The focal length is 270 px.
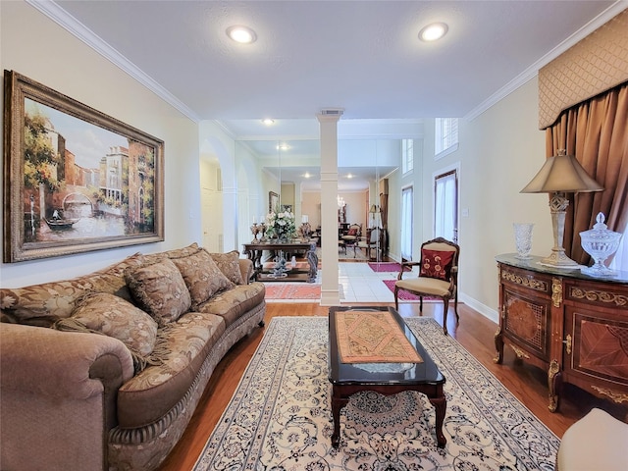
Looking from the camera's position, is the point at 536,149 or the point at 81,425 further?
the point at 536,149

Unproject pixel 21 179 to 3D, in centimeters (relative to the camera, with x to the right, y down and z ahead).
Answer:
(-175, -34, 163)

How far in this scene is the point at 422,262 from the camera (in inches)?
146

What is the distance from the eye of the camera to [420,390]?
1475 millimetres

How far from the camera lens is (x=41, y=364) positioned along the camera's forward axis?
1146mm

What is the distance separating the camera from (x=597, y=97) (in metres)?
2.06

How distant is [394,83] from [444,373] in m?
2.84

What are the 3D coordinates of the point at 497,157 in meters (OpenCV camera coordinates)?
(2.24, -0.95, 3.34)

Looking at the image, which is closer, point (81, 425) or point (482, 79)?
point (81, 425)

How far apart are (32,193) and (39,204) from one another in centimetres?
8

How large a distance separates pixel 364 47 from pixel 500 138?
209 cm

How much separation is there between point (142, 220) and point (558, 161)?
3.64 meters

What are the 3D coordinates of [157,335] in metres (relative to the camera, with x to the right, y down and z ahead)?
(-1.09, 0.69, 1.90)

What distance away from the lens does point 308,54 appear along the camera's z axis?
2.39m

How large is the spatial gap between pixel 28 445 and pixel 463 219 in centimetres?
477

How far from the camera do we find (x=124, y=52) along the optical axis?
7.73ft

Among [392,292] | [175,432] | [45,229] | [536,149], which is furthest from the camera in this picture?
[392,292]

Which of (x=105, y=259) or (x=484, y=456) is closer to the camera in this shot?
(x=484, y=456)

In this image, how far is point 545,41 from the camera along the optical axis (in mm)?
2238

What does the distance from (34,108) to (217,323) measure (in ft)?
6.11

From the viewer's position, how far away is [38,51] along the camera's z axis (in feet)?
5.79

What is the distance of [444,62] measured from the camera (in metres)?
2.51

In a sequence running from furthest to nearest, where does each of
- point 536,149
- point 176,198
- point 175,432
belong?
point 176,198
point 536,149
point 175,432
